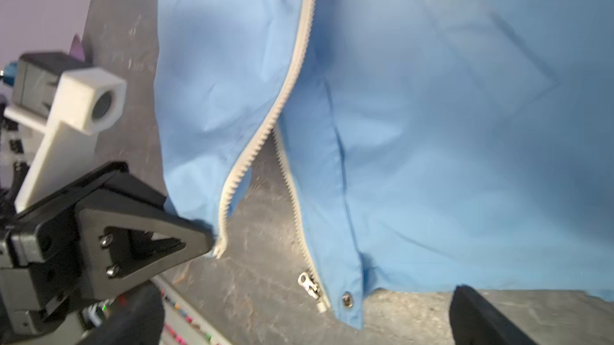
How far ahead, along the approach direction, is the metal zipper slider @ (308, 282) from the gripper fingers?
Roughly 5.2in
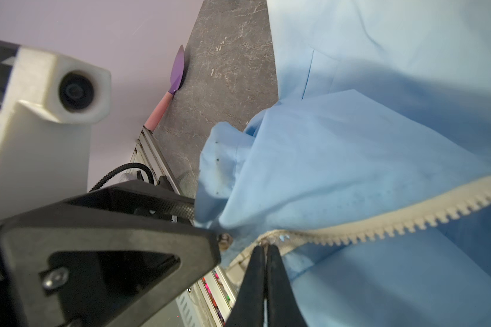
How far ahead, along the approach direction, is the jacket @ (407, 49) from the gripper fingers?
Roughly 3.7in
